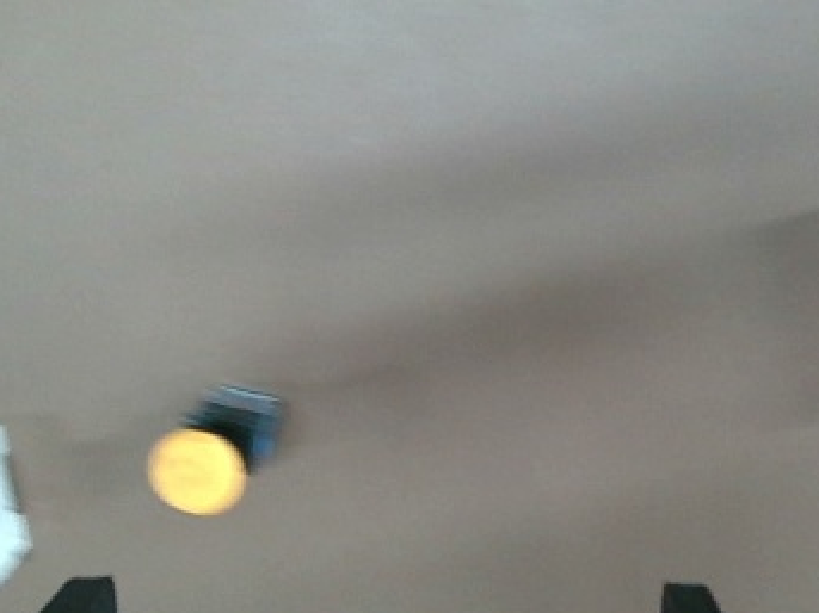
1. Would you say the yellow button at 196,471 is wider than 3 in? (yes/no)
no
